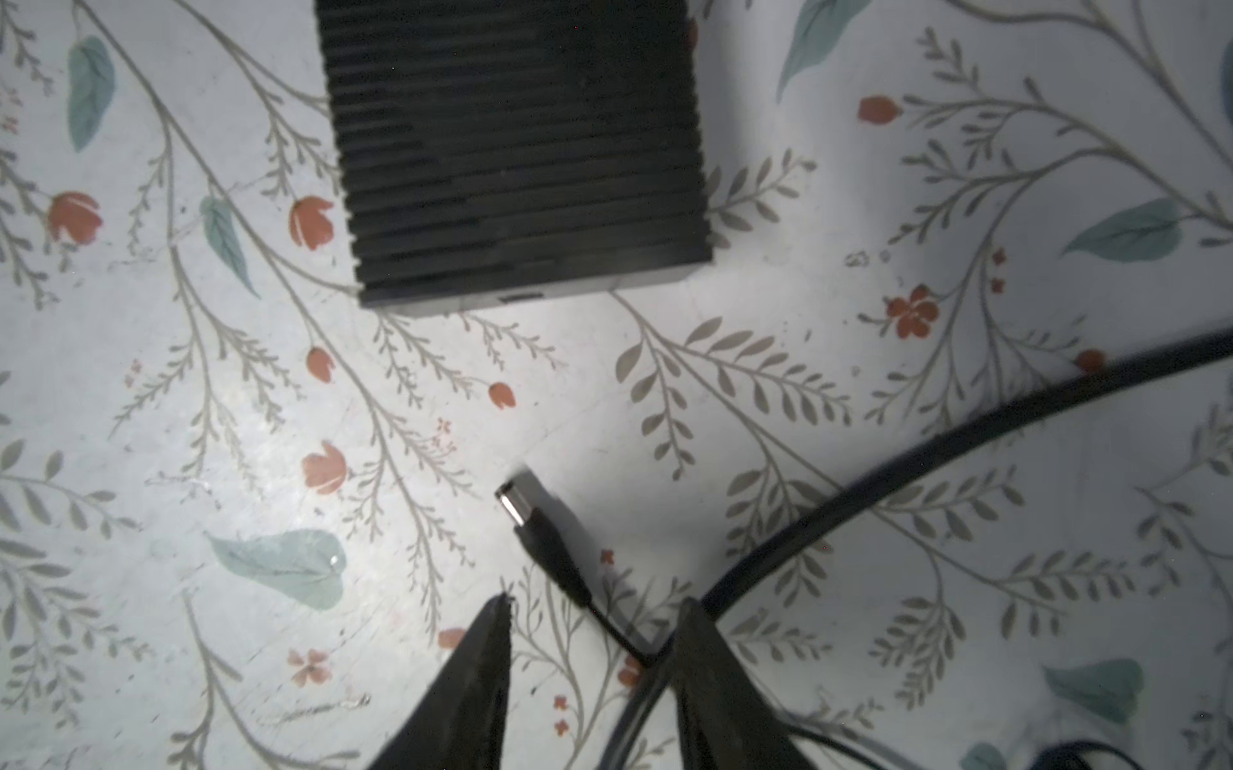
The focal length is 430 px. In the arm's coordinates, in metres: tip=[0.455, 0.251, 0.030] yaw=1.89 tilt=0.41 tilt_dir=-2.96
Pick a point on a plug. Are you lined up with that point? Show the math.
Plug: pixel (528, 513)
Where the gripper would land: (586, 583)
Gap right in the image ~ -0.015 m
Gap up in the image ~ 0.016 m
Image right, in the arm's axes = (cos(yaw), sin(yaw)) = (cos(1.89), sin(1.89)) = (-0.314, 0.949)
Image up, in the arm's axes = (-sin(yaw), cos(yaw)) = (-0.949, -0.314)
Move = gap right * image right + gap up * image up = -0.015 * (-0.314, 0.949) + 0.016 * (-0.949, -0.314) = (-0.010, -0.019) m
Goal = tip + move = (0.455, 0.251) + (-0.010, -0.019) = (0.445, 0.232) m
Length of the move = sqrt((-0.010)**2 + (-0.019)**2) = 0.021 m
Lined up (within 0.02 m)? 0.021 >= 0.02, so no
